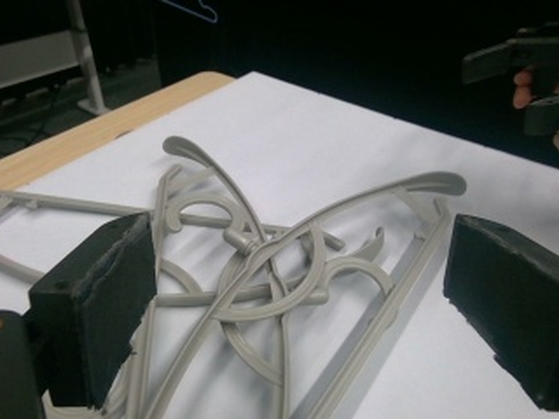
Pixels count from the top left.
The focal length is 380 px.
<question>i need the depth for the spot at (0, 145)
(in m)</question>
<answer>I'd say 1.6 meters.</answer>
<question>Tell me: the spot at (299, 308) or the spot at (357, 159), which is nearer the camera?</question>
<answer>I'd say the spot at (299, 308).</answer>
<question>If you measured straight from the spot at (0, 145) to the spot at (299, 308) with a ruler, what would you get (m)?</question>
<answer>About 1.8 meters apart.</answer>
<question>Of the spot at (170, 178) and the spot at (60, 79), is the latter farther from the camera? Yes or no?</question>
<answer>Yes</answer>
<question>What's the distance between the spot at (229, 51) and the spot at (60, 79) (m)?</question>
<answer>Around 1.2 meters, point to point.</answer>
